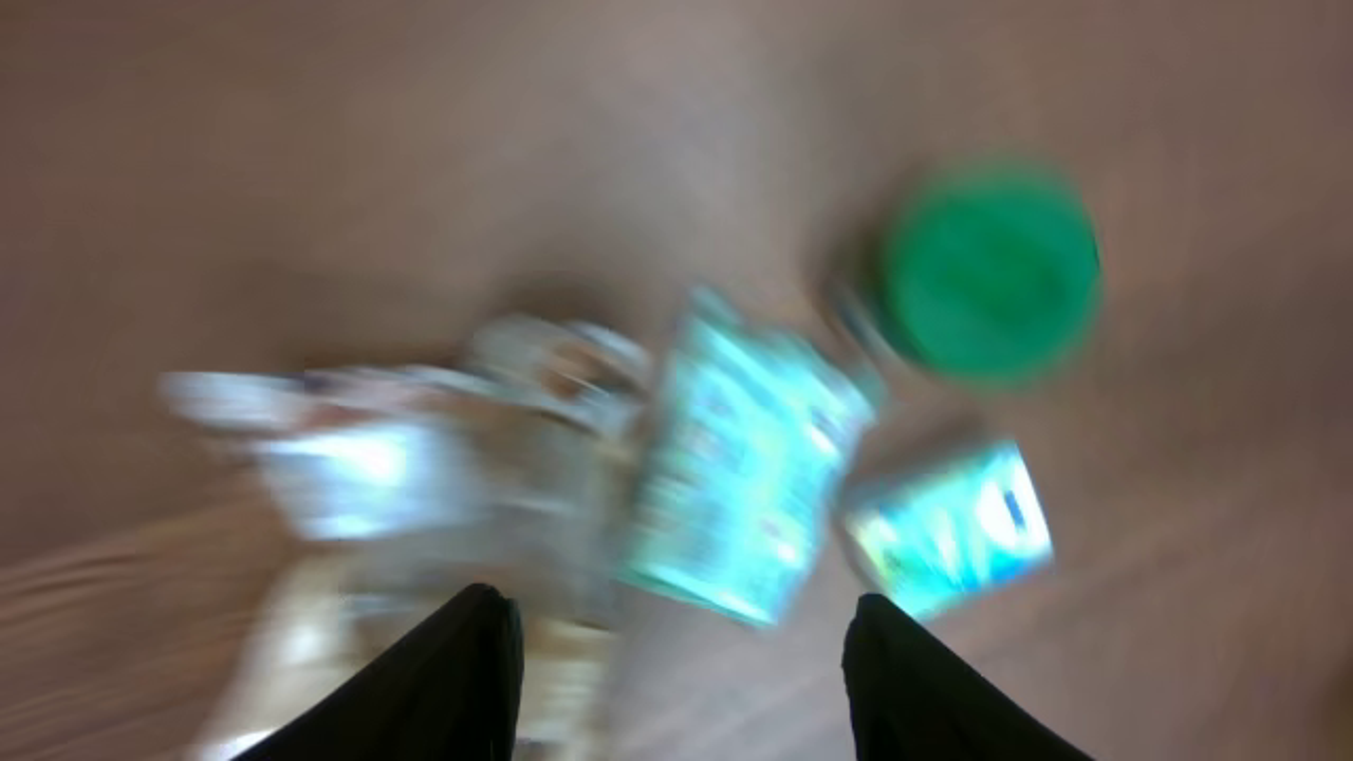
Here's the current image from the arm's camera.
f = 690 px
> Okay, and how long is the pale green packet at (764, 413) (centimeters)?
Physically, the pale green packet at (764, 413) is about 11.2 cm in length.
> How wide do my fingers need to spread to hold the pale green packet at (764, 413) (centimeters)?
The true width of the pale green packet at (764, 413) is 7.4 cm.
> Checking: how far is the pale green packet at (764, 413) from my camera right now (centimeters)?
Relative to the camera, the pale green packet at (764, 413) sits at a depth of 26.7 cm.
> distance from camera to the teal packet at (946, 527) (centimeters)?
The teal packet at (946, 527) lies at roughly 27.8 cm from the camera.
